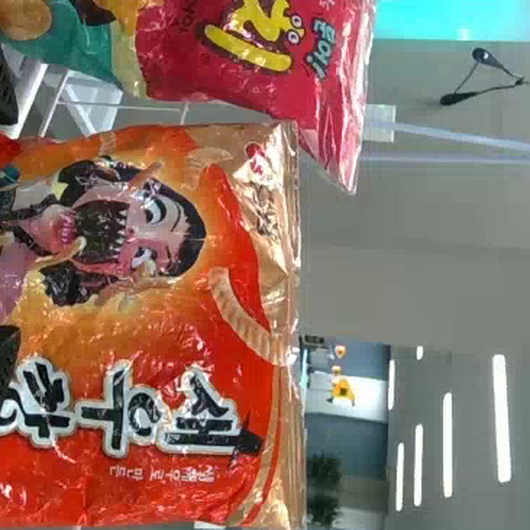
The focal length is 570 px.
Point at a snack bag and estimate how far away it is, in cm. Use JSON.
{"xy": [138, 248], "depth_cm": 20.4}
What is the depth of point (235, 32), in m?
0.257
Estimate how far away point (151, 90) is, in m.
0.277
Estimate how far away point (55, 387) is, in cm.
19.8
